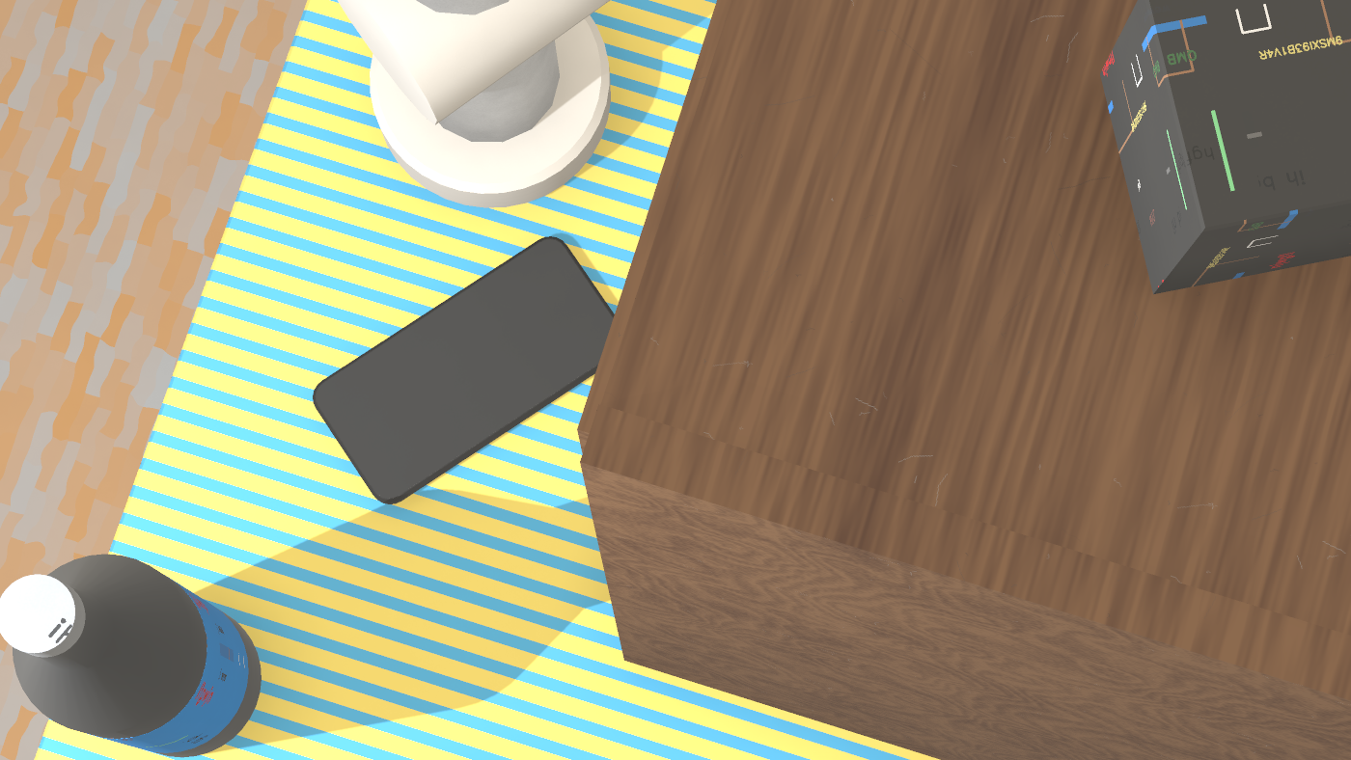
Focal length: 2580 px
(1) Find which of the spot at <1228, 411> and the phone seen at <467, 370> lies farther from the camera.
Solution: the phone seen at <467, 370>
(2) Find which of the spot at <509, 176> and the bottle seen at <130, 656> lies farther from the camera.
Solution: the spot at <509, 176>
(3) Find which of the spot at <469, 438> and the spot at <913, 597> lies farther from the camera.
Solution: the spot at <469, 438>
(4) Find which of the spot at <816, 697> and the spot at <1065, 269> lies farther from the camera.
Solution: the spot at <816, 697>
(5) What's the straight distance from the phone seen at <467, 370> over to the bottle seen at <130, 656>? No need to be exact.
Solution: Approximately 29 cm.
